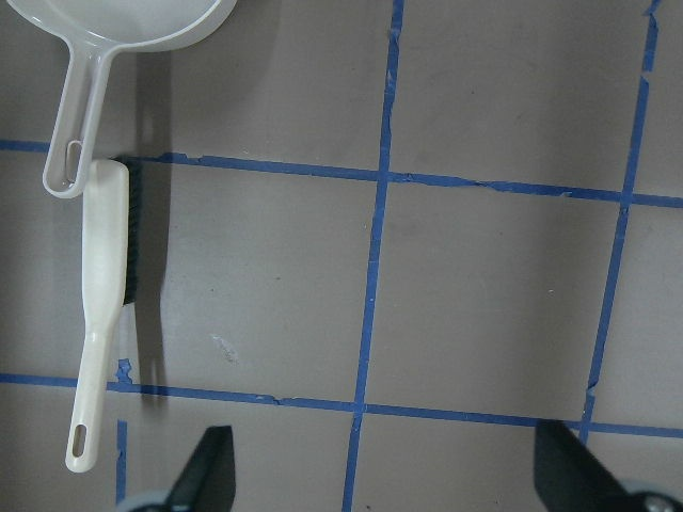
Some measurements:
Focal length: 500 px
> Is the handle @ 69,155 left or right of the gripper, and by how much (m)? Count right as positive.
-0.235
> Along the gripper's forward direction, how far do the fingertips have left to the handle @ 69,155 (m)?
0.255
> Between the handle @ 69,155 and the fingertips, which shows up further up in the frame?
the handle @ 69,155
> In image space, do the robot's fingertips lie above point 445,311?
no
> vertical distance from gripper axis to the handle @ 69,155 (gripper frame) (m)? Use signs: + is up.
0.112
